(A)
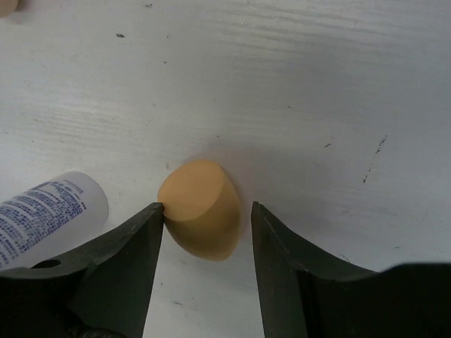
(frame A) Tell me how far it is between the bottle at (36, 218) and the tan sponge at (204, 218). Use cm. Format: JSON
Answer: {"estimate_cm": 8.8}
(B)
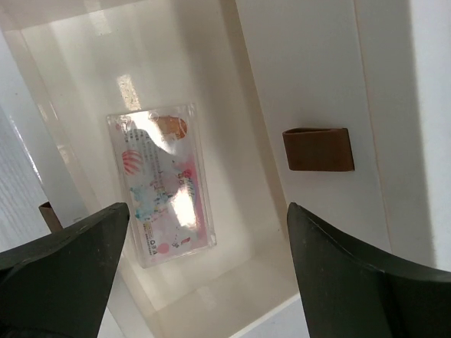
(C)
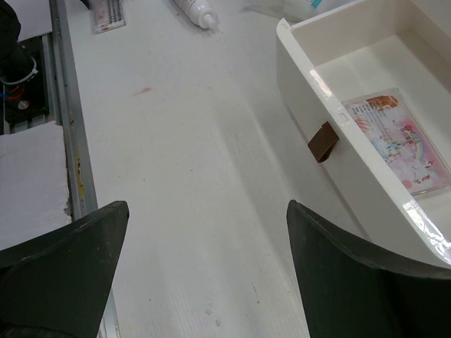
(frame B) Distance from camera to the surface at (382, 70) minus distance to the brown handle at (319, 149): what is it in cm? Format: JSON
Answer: {"estimate_cm": -3.9}
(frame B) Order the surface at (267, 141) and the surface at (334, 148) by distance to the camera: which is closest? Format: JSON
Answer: {"estimate": "surface at (334, 148)"}
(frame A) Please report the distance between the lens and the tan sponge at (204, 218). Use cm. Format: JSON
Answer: {"estimate_cm": 14.1}
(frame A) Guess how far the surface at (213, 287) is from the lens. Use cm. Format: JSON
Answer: {"estimate_cm": 19.6}
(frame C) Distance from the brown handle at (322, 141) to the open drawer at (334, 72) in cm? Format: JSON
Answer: {"estimate_cm": 13.0}
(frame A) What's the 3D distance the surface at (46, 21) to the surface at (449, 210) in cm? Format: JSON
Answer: {"estimate_cm": 23.0}
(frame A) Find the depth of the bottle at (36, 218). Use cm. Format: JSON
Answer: {"estimate_cm": 15.1}
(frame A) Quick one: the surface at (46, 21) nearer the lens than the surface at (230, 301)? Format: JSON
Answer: {"estimate": true}
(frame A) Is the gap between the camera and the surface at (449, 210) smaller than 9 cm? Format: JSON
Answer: {"estimate": false}
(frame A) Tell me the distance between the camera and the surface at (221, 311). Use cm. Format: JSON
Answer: {"estimate_cm": 20.1}
